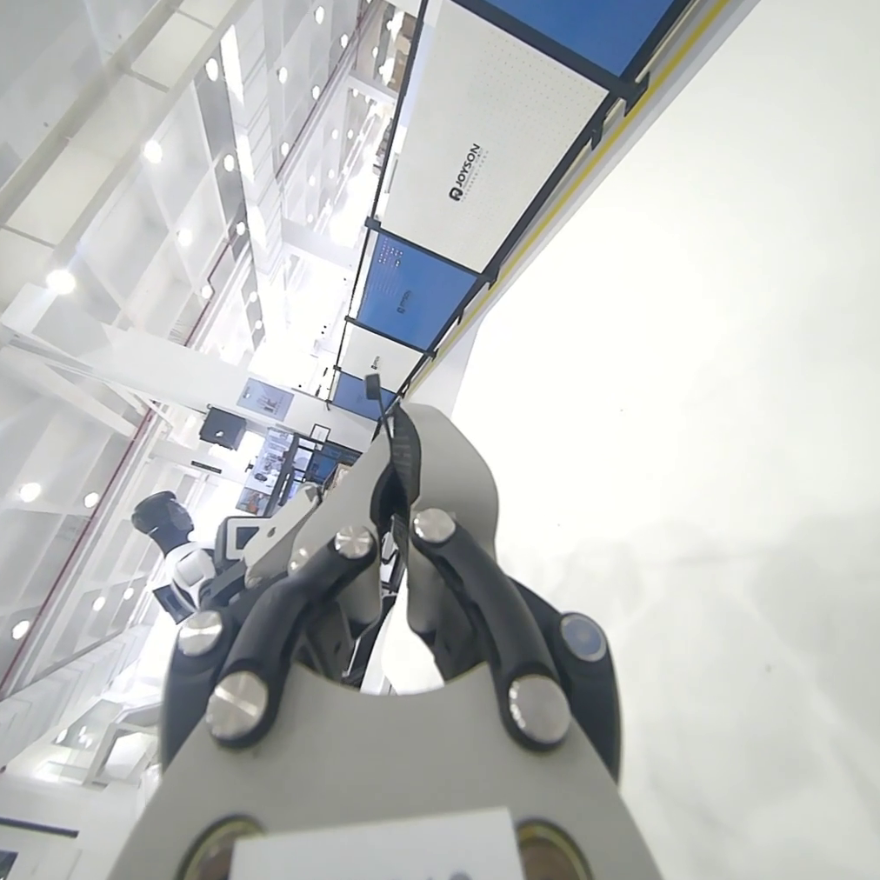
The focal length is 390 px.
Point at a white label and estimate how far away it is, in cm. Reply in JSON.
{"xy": [436, 865], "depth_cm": 4.4}
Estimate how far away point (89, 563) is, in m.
4.460
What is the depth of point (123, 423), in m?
4.395
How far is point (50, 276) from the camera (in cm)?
291.0
